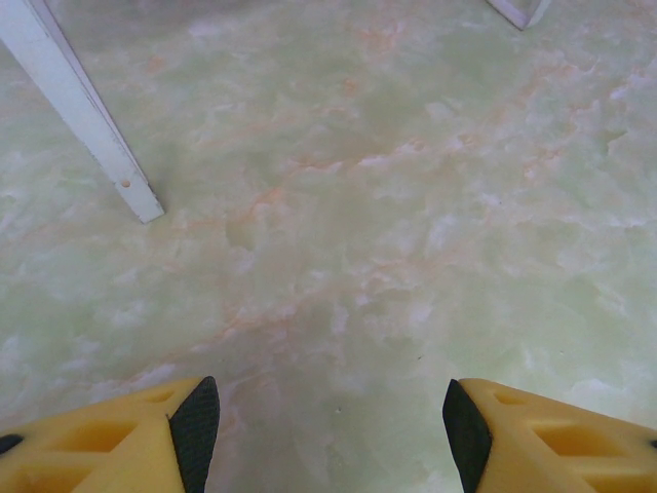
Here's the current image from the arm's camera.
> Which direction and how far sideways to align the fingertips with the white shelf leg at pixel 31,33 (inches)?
Left 3.3 in.
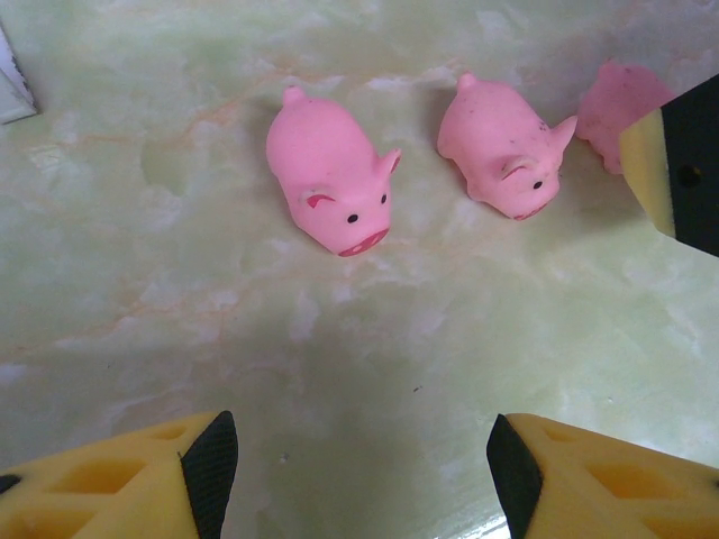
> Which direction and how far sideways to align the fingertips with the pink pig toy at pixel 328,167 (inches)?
Left 0.4 in.
